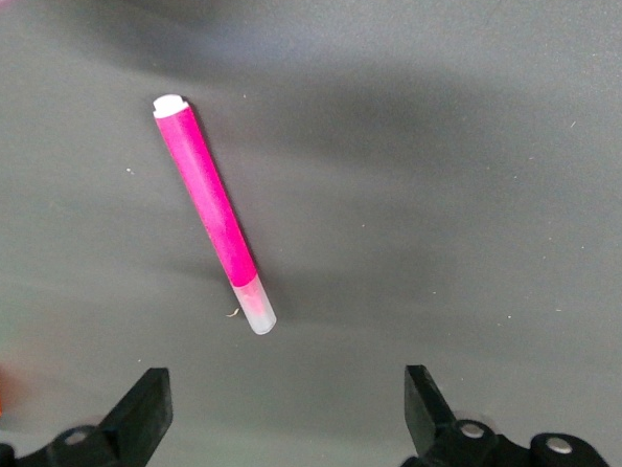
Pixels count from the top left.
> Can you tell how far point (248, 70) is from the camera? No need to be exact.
17 cm
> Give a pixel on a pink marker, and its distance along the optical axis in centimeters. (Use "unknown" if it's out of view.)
(214, 216), 19 cm
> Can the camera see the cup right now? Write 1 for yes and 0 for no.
0
